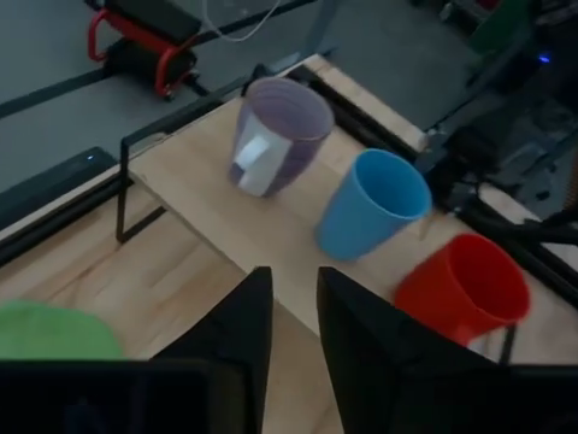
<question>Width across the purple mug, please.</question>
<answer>About 3 inches, judging by the image.</answer>
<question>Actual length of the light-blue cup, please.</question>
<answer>It's about 5 inches long.</answer>
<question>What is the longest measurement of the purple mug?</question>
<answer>I'd say 5 inches.</answer>
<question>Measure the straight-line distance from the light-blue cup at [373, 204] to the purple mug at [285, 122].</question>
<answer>Approximately 4 inches.</answer>
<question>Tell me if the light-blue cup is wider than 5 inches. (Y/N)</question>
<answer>N</answer>
